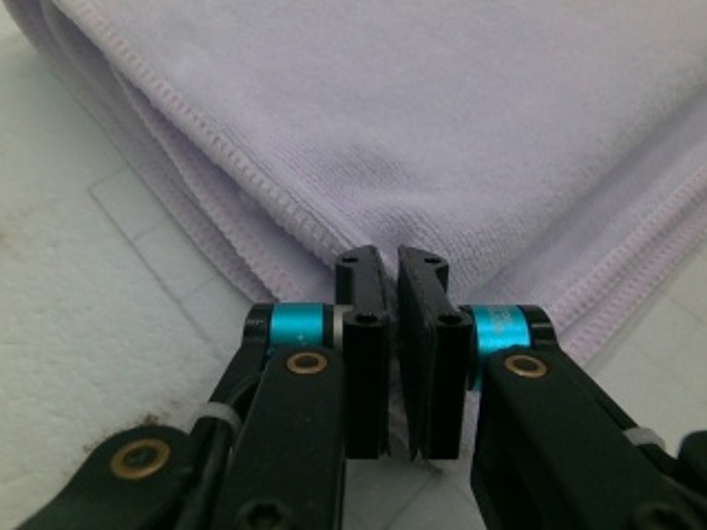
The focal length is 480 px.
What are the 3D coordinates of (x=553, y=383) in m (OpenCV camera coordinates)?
(0.028, 0.016, 0.067)

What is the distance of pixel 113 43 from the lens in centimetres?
12.5

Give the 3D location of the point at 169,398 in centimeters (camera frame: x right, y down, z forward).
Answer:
(-4.2, 3.1, 10.8)

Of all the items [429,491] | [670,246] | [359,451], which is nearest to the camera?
[359,451]

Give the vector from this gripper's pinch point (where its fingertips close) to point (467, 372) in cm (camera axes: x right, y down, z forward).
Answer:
(1.2, 1.0, -3.5)

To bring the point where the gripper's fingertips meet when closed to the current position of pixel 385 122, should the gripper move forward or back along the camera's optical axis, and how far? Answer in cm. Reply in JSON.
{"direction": "forward", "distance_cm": 2.5}

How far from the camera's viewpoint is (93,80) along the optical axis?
0.14m

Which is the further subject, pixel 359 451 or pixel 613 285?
pixel 613 285

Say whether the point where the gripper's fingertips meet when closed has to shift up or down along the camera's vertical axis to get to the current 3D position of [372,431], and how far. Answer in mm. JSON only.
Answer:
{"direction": "down", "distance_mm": 20}

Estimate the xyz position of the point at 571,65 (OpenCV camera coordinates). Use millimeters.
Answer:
(76, -70, 168)

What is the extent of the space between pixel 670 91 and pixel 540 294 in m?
0.11

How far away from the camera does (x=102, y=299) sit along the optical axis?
4.69 inches

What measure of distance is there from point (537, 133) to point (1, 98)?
0.558 ft

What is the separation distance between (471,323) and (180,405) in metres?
0.07

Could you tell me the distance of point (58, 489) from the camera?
98 millimetres

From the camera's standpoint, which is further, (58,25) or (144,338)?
(58,25)

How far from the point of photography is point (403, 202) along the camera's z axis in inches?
4.53

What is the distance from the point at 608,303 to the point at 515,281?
0.02m

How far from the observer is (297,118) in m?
0.13

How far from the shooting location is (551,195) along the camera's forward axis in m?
0.12

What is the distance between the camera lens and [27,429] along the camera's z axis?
0.338ft

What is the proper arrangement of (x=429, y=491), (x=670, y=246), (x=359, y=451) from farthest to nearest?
(x=670, y=246) → (x=429, y=491) → (x=359, y=451)

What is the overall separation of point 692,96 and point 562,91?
48mm

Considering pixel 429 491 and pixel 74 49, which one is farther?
pixel 74 49

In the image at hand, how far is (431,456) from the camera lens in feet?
0.27

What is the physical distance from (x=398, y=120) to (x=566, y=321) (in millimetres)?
74

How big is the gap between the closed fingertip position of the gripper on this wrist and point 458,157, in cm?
4.7
